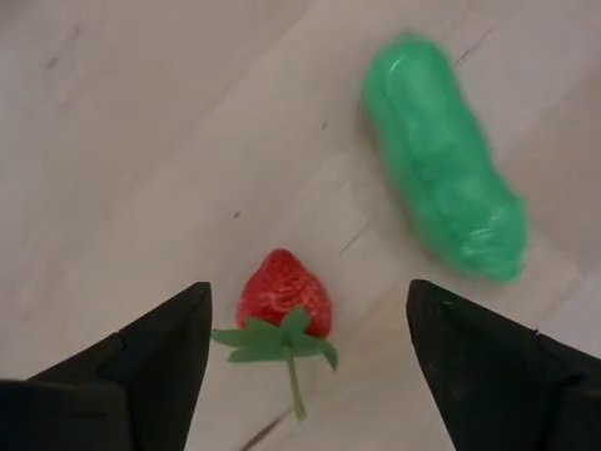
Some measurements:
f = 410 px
Question: Splitting the image down the middle and listing items per half, on which half's list, right or left, does the green pepper at <441, 157> appear?
Answer: Right.

Question: Nudge the strawberry at <283, 291> a little leftward in the picture: are the green pepper at <441, 157> and the strawberry at <283, 291> then further apart or closer together?
Answer: Further apart.

